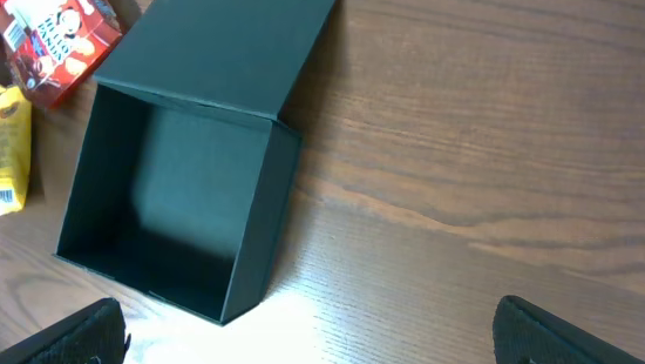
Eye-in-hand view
Q: I want to know how far pixel (563, 38) is from pixel (22, 119). Give it in centimetres. Digits only.
A: 60.6
Q: What's the camera depth reading for pixel (347, 237) in centimetres? Digits only.
A: 37.4
Q: I'd like the distance from the camera to pixel (289, 58). Give it in centimetres. Digits only.
A: 34.3
Q: Distance from camera: which is greater, pixel (22, 119) or pixel (563, 38)?
A: pixel (22, 119)
Q: Pixel (68, 106) and pixel (334, 34): which is further from the camera?
A: pixel (68, 106)
Q: Roughly how far is pixel (334, 34) from pixel (347, 237) in the actual scene in centimetres? Digits only.
A: 20.6
Q: Tell me the distance between pixel (294, 329) and pixel (289, 58). Give it in centimetres. Digits only.
A: 26.3
